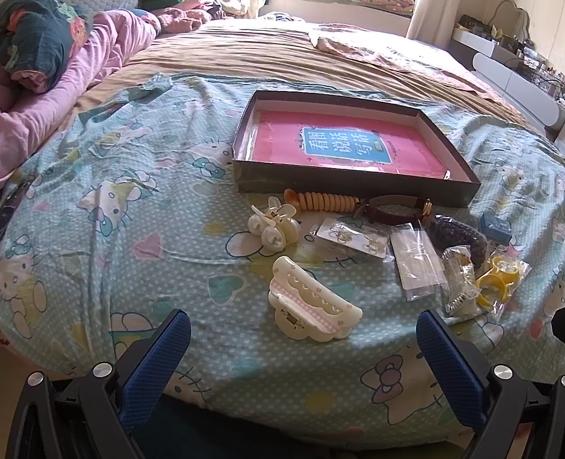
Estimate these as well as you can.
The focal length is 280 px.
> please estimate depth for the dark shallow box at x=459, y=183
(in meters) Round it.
Its depth is about 0.28 metres.
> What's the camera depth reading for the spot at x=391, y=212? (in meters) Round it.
Somewhere near 0.29 metres.
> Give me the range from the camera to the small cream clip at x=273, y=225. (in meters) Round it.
The depth is 0.23 metres.
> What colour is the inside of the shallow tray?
Pink
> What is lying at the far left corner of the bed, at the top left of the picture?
A dark patterned pillow and pink bedding
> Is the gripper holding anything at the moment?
No, its jaws are open and nothing is between them.
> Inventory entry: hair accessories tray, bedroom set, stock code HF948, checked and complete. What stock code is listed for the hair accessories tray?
HF948
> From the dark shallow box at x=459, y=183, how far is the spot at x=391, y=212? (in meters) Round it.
Straight line: 0.09 metres.
